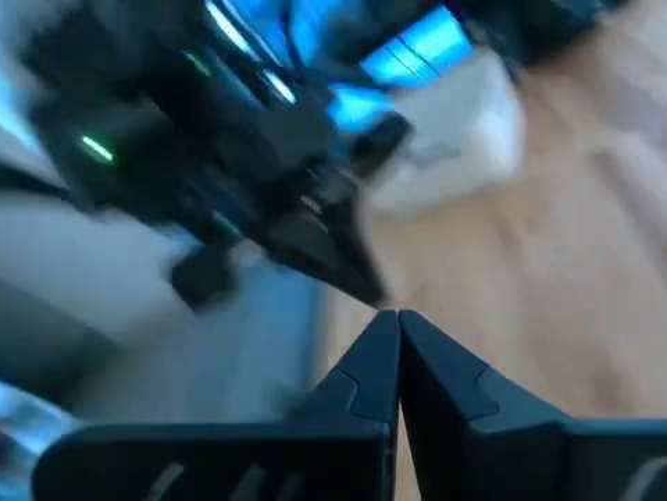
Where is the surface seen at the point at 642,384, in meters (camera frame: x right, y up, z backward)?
(0.186, -0.081, -0.258)

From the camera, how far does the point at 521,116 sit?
47.9 cm

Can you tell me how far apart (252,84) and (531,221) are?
0.871 feet

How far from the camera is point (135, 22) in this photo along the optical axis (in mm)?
223

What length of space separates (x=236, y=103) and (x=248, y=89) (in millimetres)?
12

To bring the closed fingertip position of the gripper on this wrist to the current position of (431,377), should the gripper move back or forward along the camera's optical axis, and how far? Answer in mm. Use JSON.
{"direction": "back", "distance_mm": 37}

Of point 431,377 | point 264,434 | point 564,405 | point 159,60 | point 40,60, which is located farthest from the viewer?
point 564,405

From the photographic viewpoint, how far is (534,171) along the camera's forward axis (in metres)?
0.42

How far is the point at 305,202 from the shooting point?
0.24 meters

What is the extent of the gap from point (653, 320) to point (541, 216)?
0.13 m

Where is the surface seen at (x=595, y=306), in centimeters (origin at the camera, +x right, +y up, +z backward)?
(18.4, -3.9, -30.4)

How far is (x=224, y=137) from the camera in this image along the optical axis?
0.24m

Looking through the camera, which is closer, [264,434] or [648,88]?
[264,434]

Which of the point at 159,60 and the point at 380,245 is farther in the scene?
the point at 380,245

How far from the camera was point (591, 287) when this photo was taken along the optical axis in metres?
0.32

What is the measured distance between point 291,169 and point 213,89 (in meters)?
0.06

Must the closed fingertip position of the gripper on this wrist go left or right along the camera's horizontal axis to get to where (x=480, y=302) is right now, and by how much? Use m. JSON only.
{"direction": "right", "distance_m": 0.105}

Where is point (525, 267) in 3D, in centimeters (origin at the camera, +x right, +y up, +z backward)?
(15.8, -1.4, -36.0)

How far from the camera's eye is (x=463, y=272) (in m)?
0.40

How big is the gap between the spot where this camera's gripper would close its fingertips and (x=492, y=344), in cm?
25.8

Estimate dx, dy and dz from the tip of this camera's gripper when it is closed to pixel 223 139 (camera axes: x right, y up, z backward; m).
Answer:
(-0.074, 0.076, -0.131)

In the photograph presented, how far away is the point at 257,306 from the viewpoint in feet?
1.90

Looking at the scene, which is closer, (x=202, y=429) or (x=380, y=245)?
(x=202, y=429)

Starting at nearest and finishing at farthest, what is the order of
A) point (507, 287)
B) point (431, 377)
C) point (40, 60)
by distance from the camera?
point (431, 377) < point (40, 60) < point (507, 287)

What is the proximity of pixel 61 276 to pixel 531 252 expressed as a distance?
1116 millimetres

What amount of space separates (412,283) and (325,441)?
0.40 m

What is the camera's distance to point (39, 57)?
20.7 centimetres
